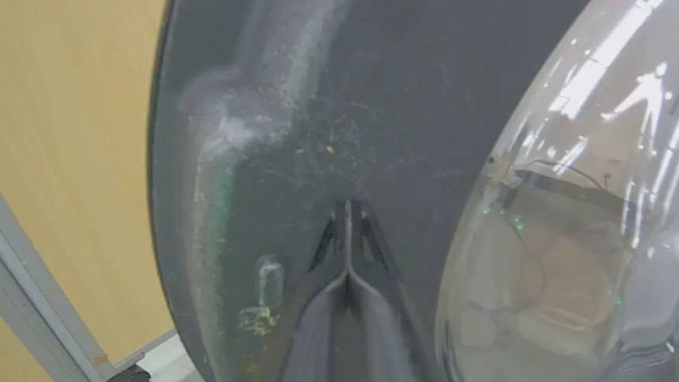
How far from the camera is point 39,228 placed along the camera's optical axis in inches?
17.56

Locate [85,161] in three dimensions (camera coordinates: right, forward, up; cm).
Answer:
(-29.7, 44.8, 3.5)

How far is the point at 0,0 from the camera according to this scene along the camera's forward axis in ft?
1.18

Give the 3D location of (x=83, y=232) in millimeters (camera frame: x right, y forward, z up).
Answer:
(-315, 472, -51)

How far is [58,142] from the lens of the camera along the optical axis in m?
0.42

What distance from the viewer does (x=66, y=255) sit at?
0.47 metres

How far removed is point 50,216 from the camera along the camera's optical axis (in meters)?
0.44

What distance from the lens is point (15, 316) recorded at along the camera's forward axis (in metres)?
0.46

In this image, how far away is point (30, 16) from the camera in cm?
37.4

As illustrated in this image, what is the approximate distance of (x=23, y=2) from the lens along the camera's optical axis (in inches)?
14.44

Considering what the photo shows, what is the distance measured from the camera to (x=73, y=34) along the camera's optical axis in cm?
39.9

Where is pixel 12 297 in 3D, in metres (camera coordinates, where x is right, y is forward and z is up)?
(-0.385, 0.447, -0.125)
